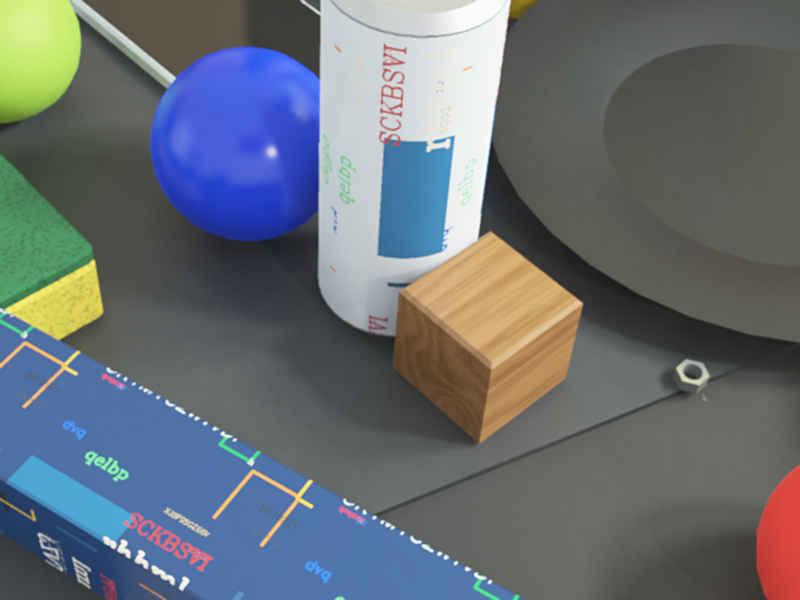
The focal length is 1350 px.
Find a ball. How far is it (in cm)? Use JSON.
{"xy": [240, 144], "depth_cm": 43.6}
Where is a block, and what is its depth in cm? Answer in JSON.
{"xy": [484, 335], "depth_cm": 40.8}
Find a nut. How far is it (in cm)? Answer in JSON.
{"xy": [693, 370], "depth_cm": 45.4}
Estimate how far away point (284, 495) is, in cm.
37.3
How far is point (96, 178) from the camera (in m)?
0.50
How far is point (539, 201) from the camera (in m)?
0.48
